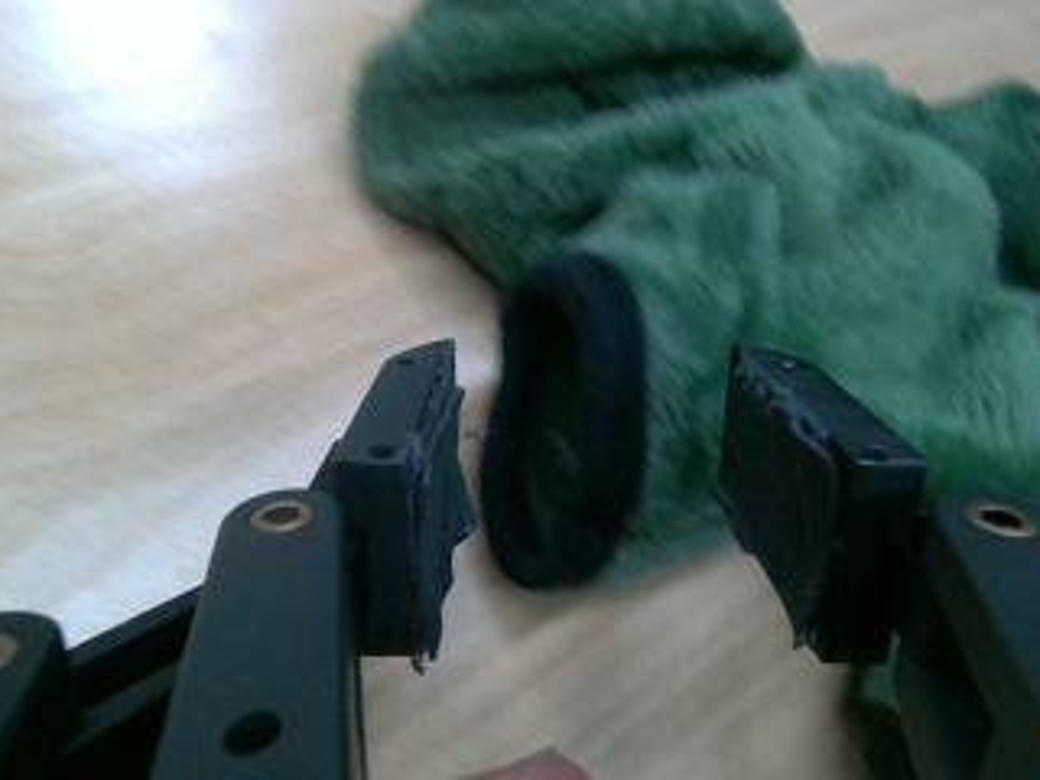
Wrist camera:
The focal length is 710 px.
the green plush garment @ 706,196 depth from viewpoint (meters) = 0.115
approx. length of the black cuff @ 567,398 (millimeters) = 52
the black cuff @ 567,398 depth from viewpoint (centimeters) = 10.4
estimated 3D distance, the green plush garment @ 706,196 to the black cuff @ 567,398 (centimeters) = 4.2
